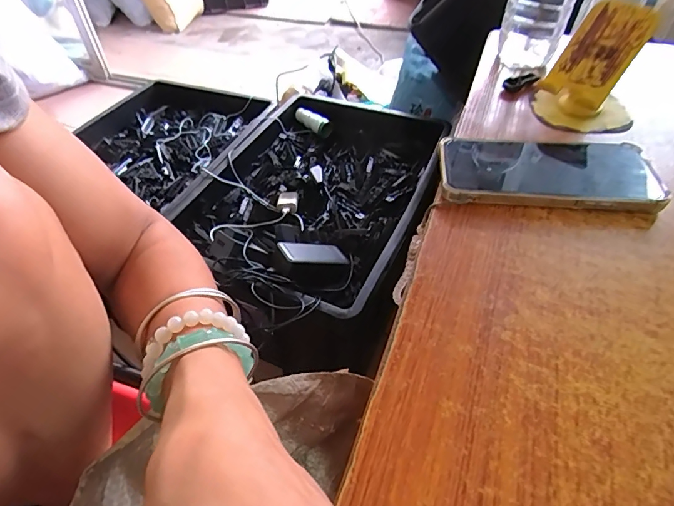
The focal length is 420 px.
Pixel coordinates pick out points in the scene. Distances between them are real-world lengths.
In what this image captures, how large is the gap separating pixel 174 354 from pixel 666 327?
0.297 m

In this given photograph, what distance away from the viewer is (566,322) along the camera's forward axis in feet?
0.911

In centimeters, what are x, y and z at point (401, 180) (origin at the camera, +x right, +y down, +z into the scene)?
(13.7, -15.7, 90.6)

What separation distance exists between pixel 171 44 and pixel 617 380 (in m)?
2.493

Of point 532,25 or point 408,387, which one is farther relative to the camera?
point 532,25

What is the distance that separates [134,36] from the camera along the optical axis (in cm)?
224.4

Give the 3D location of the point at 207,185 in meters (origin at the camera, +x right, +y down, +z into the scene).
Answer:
(-0.269, -0.140, 0.851)

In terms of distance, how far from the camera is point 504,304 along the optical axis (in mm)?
287

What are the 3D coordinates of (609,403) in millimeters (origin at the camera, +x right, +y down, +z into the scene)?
(151, 84, 241)

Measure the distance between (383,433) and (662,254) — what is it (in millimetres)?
252

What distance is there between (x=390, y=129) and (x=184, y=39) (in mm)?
1747

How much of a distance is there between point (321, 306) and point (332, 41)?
6.191ft

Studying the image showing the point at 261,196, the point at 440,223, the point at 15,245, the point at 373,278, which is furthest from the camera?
the point at 261,196

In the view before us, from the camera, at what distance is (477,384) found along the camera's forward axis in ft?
0.812

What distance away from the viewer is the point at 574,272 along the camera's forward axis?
1.004 feet

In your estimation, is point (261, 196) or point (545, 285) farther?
point (261, 196)

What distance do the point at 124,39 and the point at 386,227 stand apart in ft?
7.267

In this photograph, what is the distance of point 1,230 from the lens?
0.129m

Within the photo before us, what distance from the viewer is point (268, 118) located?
39.27 inches

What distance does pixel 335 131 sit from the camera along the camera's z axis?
1045 mm

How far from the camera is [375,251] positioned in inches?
30.17

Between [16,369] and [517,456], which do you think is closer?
[16,369]

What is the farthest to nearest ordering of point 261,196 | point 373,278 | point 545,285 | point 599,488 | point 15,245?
1. point 261,196
2. point 373,278
3. point 545,285
4. point 599,488
5. point 15,245
